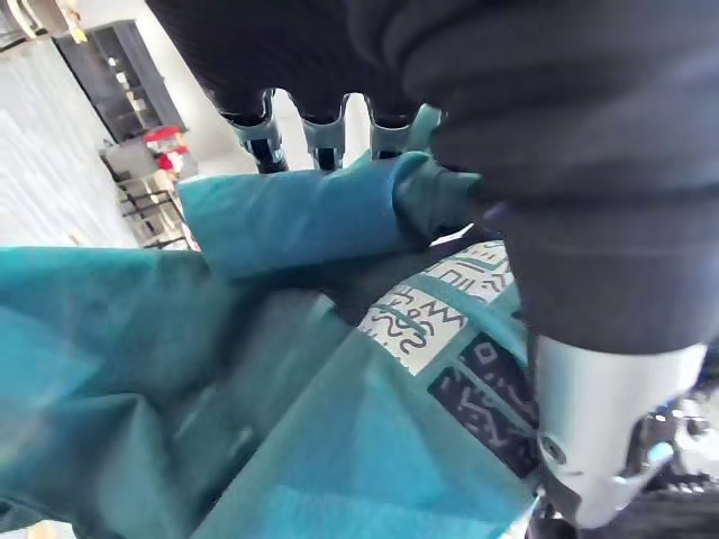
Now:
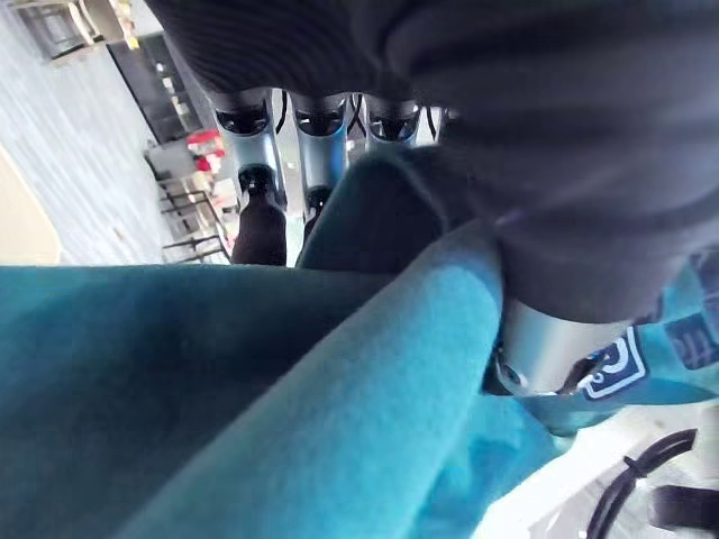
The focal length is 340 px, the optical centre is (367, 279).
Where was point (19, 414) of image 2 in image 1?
out of view
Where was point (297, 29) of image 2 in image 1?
on the gripper
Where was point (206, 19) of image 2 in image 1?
on the gripper
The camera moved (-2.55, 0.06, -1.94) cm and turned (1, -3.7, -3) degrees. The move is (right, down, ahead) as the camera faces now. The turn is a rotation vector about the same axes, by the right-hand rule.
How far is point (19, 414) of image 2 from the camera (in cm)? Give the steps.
Same point in image 1: out of view, so can't triangulate
Depth ≈ 6.6 cm
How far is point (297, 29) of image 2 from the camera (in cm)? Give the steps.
Same point in image 1: it moves with the camera, so can't triangulate
Depth ≈ 7.1 cm
